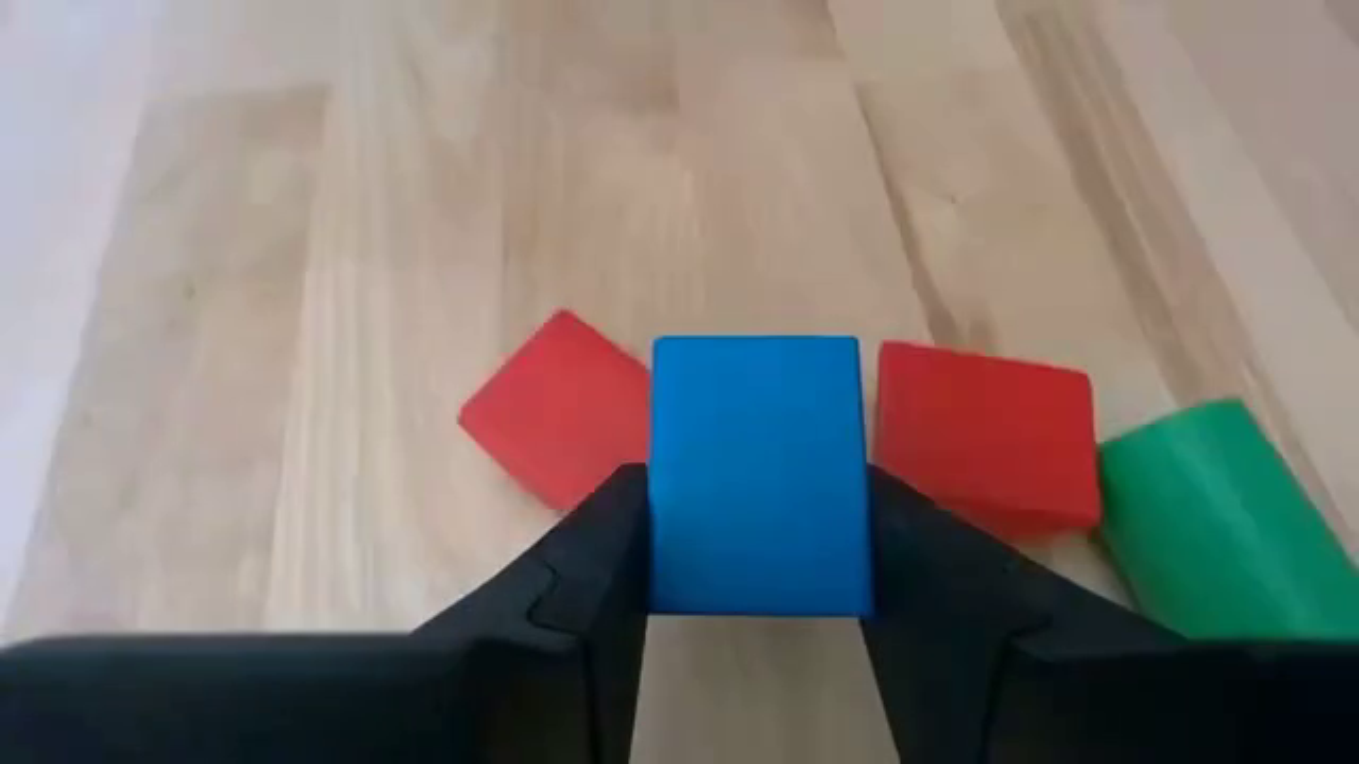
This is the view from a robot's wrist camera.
To push the green cylinder at 1234,561 toward the blue block at 757,470, which side of the green cylinder at 1234,561 does my hand go on, left or right, from the camera's view?
=> Right
If a strip of tape covers one side edge of the picture far enough to hide the blue block at 757,470 but not the green cylinder at 1234,561, which edge is it on: right or left?
=> Left
